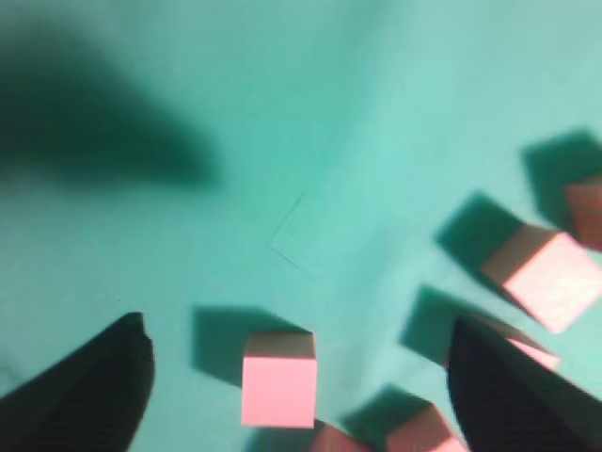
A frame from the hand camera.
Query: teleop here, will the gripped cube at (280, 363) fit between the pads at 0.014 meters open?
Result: no
